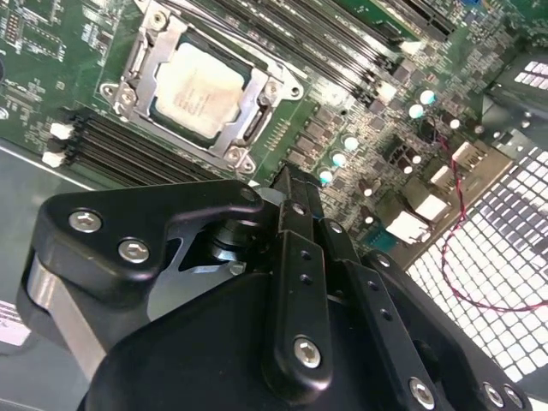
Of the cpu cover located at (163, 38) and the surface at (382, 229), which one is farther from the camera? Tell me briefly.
It's the surface at (382, 229).

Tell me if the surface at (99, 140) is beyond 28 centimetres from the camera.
No.

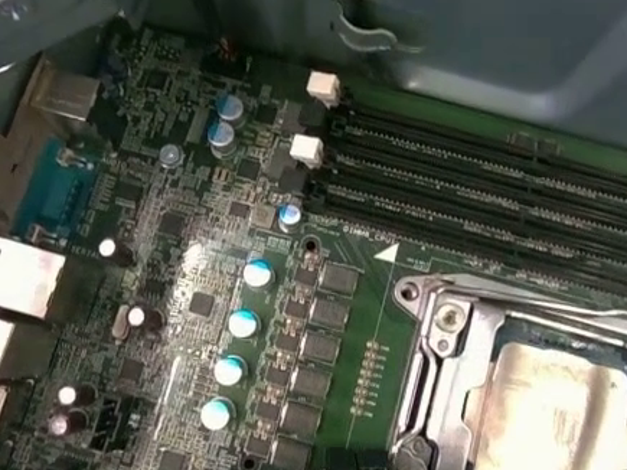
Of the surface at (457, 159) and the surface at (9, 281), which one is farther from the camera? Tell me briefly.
It's the surface at (457, 159).

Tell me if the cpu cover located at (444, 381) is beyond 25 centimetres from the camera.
No.

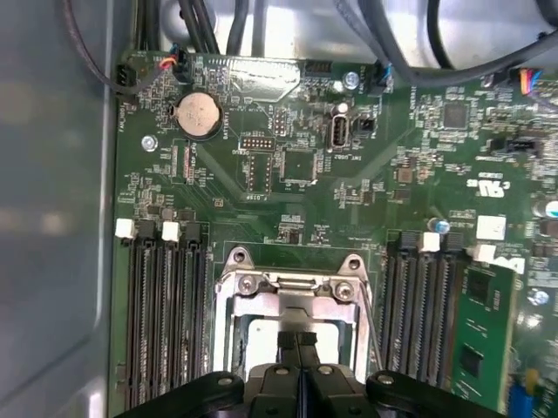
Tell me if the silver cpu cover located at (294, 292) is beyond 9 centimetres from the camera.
Yes.

